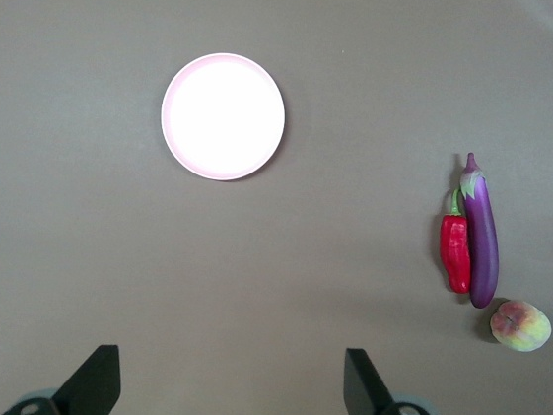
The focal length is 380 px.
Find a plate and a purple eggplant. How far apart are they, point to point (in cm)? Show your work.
Plate: at (224, 105), depth ≈ 62.3 cm
Purple eggplant: at (482, 232), depth ≈ 59.3 cm
Difference in the image plane ≈ 45.5 cm
Depth difference = 62.3 - 59.3 = 3.0 cm
Total distance = √(difference in the image plane² + depth difference²) = √(45.5² + 3.0²) = 45.6 cm
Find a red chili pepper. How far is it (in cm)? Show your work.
Location: (453, 234)
Edge pixels: (451, 206), (458, 292)
Apparent size = √((458 - 451)² + (292 - 206)²) = 86 px
Real size ≈ 14.2 cm
Depth = focal length · real size / apparent size = 380 · 14.2 / 86 = 62.7 cm
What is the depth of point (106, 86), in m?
0.634
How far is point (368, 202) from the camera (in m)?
0.638
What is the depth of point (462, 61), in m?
0.605
